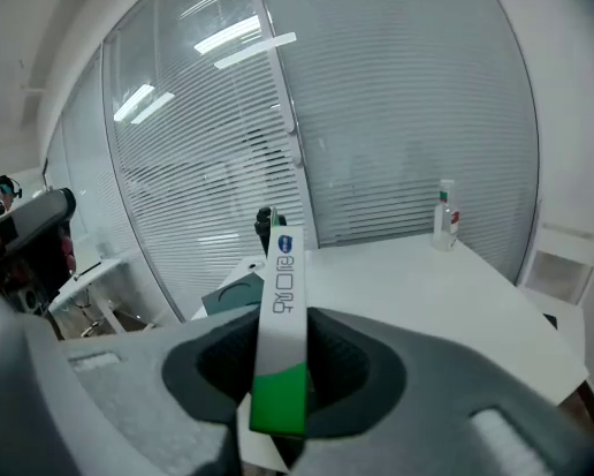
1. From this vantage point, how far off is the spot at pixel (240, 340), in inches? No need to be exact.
3
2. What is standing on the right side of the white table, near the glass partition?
It is a clear bottle with a partly red label.
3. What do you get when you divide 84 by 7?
Dividing 84 by 7 gives 12.
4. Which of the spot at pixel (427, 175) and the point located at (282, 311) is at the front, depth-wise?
point located at (282, 311)
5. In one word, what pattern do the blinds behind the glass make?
Stripes
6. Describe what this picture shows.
A robot gripper holds an upright white and green box in front of a white table, with glass partitions and blinds behind it in an office-like room.
